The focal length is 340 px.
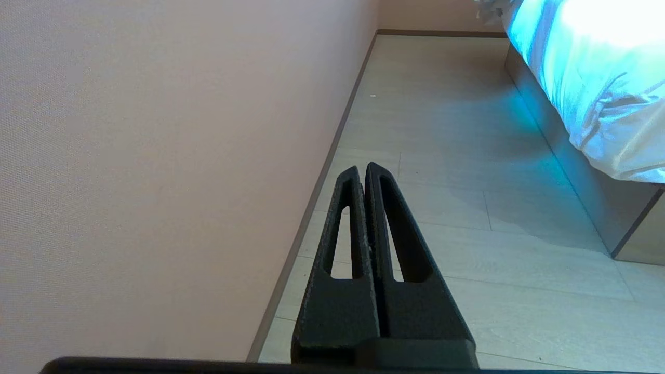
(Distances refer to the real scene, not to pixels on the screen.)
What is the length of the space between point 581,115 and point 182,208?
34.79 inches

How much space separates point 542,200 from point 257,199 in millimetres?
956

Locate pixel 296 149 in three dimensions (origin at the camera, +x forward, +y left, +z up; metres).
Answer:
(0.922, 0.101, 0.117)

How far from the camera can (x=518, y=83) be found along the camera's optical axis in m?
1.79

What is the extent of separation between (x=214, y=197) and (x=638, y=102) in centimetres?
79.9

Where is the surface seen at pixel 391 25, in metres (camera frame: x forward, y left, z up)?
(2.709, -0.461, 1.334)

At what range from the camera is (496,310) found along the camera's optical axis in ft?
2.71

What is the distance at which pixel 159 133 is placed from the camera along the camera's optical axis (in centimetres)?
37.9

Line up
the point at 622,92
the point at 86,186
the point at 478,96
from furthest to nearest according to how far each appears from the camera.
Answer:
the point at 478,96, the point at 622,92, the point at 86,186

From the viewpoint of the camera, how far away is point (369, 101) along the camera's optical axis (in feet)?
5.78

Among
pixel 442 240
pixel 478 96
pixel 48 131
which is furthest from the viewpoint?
pixel 478 96

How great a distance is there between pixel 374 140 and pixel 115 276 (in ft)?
4.01

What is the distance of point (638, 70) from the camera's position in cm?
65.1

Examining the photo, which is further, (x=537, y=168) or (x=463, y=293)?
(x=537, y=168)

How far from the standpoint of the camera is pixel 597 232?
100.2cm

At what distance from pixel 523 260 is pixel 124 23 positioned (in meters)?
1.01

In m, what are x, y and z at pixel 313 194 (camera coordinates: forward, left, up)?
(1.137, 0.071, -0.005)

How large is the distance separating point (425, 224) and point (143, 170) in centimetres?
85.9

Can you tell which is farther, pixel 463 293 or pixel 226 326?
pixel 463 293

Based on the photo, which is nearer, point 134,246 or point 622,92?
point 134,246

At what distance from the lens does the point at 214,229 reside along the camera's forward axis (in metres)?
0.53

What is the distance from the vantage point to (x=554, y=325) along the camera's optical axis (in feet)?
2.59

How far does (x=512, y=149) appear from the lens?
136.8cm
